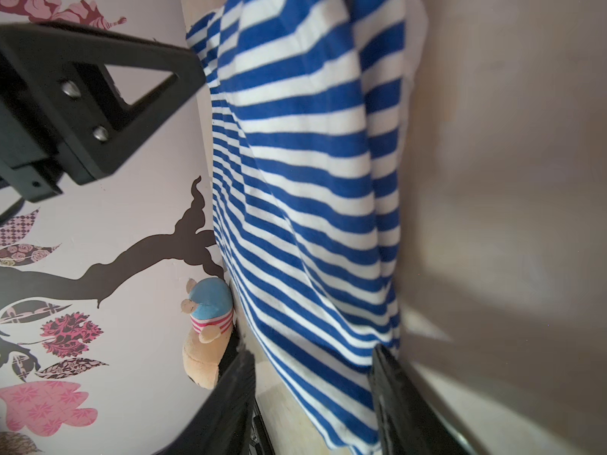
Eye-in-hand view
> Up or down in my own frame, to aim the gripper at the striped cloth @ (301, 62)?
up
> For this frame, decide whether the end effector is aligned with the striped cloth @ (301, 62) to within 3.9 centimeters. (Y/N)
N
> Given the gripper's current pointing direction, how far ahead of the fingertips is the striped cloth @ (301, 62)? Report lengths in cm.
1.7 centimeters
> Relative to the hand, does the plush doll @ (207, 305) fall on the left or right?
left
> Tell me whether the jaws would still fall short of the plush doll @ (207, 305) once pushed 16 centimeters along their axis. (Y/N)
Y
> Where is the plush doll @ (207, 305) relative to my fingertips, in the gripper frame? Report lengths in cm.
18.0 centimeters to the left; 21.6 centimeters down; 25.4 centimeters forward
